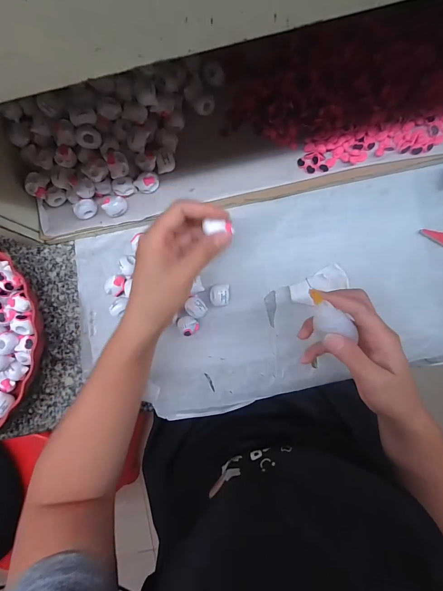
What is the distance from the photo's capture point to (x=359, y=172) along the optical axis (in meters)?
0.334

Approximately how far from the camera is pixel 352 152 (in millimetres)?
330

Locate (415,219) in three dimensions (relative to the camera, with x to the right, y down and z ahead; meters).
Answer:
(0.221, -0.087, 0.341)

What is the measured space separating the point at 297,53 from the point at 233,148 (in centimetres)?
12.2

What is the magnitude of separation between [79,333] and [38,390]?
0.086m

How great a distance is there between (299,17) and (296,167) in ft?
0.675

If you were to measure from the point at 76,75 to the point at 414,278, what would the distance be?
35.1cm

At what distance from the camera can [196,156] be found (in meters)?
0.351

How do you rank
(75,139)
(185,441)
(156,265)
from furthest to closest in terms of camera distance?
(185,441) > (75,139) > (156,265)

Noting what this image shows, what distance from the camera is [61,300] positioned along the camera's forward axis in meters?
0.370

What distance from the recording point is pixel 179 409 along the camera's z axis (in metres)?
0.346

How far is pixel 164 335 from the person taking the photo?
344 mm

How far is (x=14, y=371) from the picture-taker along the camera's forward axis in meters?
0.345

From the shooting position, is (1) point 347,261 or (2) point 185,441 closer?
(1) point 347,261

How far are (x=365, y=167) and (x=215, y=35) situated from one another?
0.255 metres

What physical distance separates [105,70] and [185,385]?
29.3 centimetres

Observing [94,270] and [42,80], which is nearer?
[42,80]

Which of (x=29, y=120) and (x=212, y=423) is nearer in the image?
(x=29, y=120)

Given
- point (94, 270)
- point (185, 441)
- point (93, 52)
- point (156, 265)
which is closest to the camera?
point (93, 52)

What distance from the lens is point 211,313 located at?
0.345 m

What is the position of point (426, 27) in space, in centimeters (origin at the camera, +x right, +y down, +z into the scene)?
(22.0, -28.8, 32.2)

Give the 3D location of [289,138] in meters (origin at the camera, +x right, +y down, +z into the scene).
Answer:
(0.077, -0.177, 0.338)

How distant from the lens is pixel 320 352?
0.280 meters
